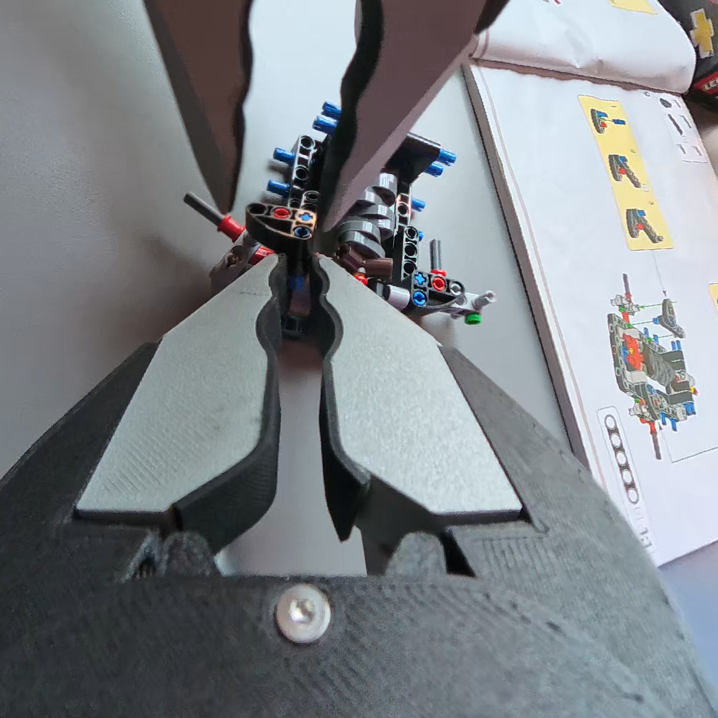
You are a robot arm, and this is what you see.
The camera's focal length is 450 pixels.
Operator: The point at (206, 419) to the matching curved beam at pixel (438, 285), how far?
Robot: 120 mm
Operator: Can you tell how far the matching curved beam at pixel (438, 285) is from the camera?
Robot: 176 mm
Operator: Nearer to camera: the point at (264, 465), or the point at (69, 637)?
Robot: the point at (69, 637)
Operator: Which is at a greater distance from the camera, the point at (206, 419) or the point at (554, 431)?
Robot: the point at (554, 431)
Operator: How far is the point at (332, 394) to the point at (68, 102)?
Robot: 154 mm
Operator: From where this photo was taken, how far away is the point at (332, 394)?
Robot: 85 mm
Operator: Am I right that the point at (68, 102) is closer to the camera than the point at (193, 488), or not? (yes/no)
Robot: no
